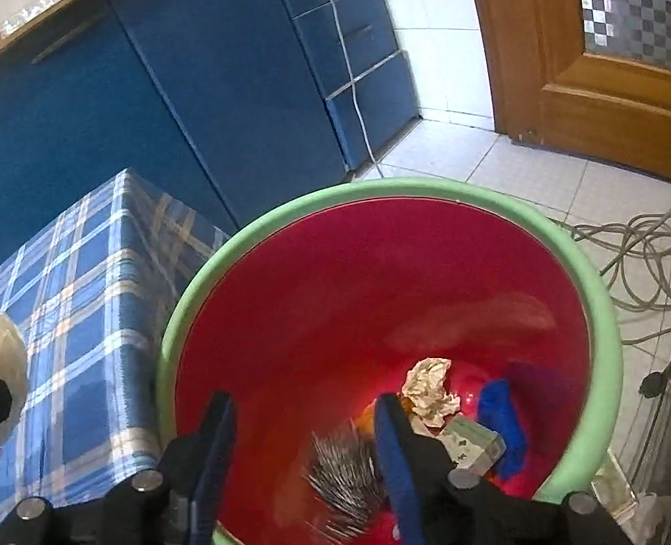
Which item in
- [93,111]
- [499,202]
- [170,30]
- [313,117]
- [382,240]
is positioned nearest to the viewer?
[499,202]

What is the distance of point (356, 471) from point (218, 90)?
755 millimetres

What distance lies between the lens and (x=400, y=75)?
1168 mm

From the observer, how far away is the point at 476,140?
116.2 cm

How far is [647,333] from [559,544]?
796mm

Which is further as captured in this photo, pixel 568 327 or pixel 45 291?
pixel 45 291

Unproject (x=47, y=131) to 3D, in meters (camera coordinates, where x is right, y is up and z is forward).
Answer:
(-0.483, 0.252, 0.532)

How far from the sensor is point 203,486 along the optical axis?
0.246 ft

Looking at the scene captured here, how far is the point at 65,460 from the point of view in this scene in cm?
15.1

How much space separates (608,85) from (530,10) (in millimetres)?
262

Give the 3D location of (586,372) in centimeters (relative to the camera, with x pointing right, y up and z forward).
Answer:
(10.8, -4.0, 14.5)

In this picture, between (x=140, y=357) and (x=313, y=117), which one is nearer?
(x=140, y=357)

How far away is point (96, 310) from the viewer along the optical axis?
8.80 inches

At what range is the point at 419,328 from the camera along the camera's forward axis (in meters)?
0.353

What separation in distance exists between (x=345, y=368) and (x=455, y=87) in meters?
1.098

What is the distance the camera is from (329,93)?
998 millimetres

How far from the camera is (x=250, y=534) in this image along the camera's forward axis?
0.188 meters

